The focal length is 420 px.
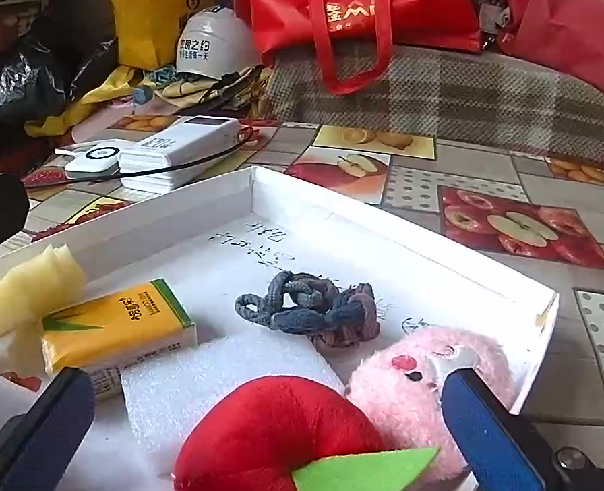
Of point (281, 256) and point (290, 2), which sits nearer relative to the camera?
point (281, 256)

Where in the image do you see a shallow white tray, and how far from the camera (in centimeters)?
[408,232], 25.3 centimeters

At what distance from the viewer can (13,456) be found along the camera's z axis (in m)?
0.061

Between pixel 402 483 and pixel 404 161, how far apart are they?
0.429 meters

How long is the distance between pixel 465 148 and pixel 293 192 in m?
0.322

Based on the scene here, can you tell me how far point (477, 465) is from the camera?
0.085 m

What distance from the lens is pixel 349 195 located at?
385mm

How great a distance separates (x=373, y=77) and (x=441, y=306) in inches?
18.11

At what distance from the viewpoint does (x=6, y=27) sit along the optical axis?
2.555 feet

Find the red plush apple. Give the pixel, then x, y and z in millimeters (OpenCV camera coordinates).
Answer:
(259, 468), at (-10, 60, 101)

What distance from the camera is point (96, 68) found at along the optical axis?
2.633ft

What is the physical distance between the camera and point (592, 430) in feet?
0.533

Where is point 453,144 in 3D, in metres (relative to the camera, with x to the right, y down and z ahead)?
(0.208, -0.136, 0.530)

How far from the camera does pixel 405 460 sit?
0.287 feet

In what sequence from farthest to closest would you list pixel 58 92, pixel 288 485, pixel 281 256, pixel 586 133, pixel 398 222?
pixel 58 92 → pixel 586 133 → pixel 281 256 → pixel 398 222 → pixel 288 485

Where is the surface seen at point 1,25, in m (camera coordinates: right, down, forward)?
(-0.771, -0.587, 0.763)

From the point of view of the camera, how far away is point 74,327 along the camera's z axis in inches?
6.82

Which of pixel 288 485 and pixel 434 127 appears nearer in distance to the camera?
pixel 288 485

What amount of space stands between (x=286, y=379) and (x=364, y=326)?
7.4cm

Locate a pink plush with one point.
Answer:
(408,387)
